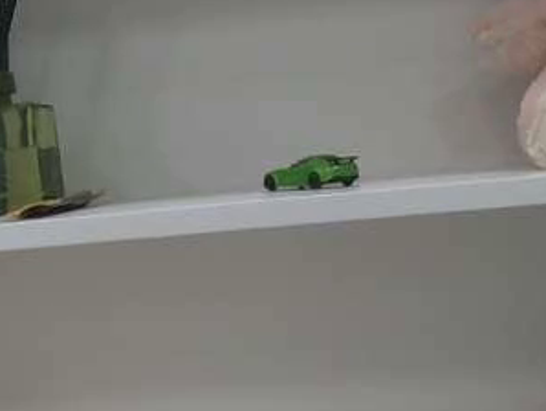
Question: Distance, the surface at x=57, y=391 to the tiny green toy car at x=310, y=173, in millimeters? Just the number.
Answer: 379

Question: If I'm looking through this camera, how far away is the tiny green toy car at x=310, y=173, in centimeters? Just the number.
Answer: 53.5

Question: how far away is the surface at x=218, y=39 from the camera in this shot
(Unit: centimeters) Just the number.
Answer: 69.4

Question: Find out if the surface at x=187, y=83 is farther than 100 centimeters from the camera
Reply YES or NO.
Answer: NO

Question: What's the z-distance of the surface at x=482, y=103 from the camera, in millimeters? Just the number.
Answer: 690

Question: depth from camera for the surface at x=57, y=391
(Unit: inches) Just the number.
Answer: 28.4

